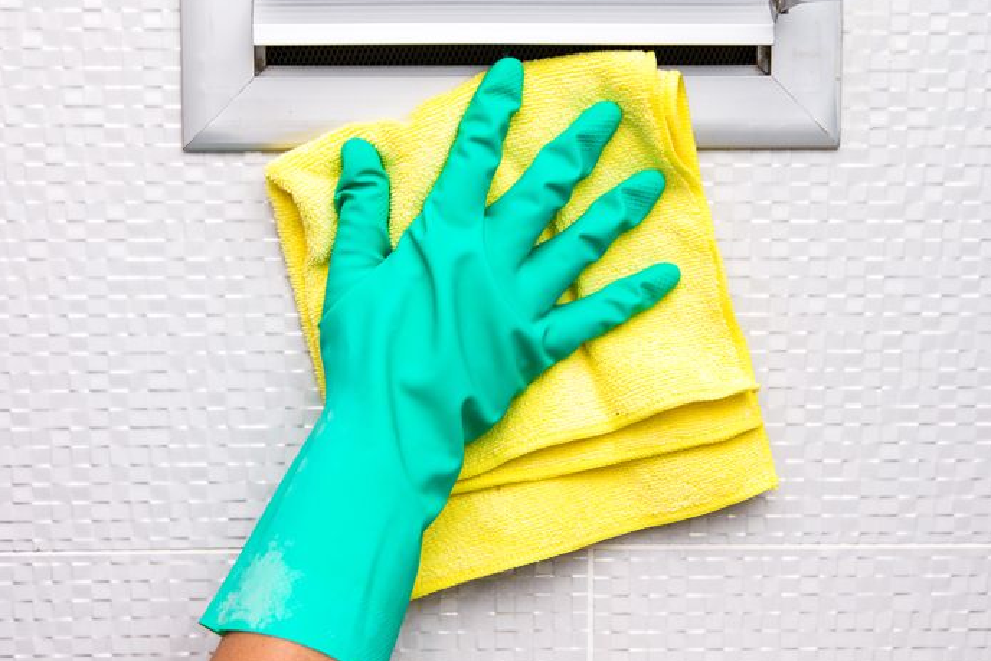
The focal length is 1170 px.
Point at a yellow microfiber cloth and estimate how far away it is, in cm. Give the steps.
Pixel: (604, 393)
Endpoints: (474, 78), (647, 523)
Span in the image = √((647 - 474)² + (523 - 78)²) = 477 px
Real span ≈ 24.3 cm
Distance = focal length × real span / span in the image = 1170 × 24.3 / 477 = 59.6 cm
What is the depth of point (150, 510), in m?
0.618
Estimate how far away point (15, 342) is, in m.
0.614
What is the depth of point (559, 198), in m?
0.586
